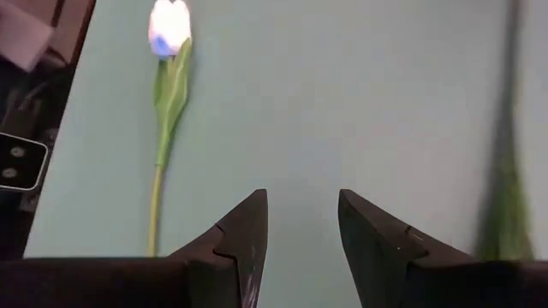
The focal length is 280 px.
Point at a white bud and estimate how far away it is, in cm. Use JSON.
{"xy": [168, 25], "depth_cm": 22.9}
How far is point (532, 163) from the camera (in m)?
0.15
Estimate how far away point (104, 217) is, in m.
0.23
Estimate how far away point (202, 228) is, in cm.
20.1
